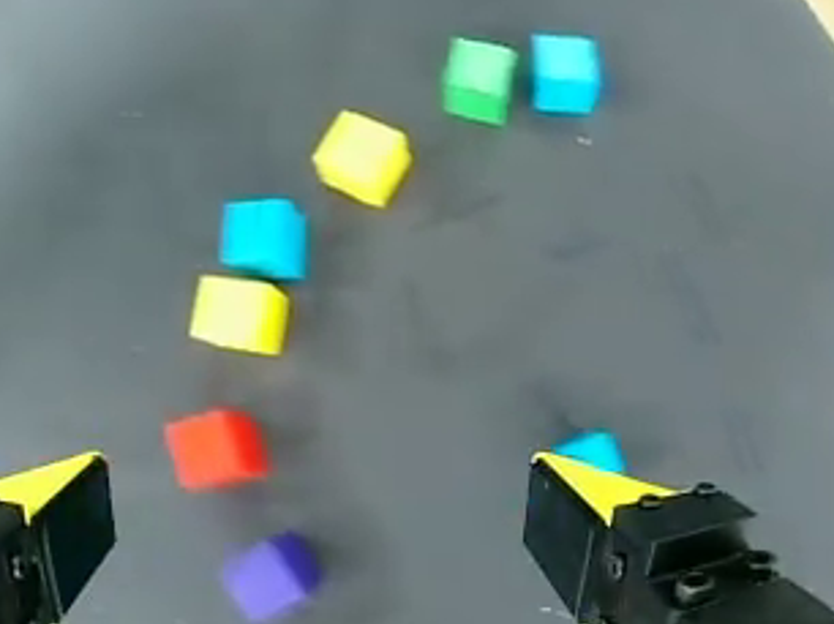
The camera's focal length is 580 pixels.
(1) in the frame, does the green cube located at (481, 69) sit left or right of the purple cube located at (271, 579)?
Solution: right
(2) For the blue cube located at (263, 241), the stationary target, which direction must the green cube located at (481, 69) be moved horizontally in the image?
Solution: left
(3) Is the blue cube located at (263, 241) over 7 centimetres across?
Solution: no
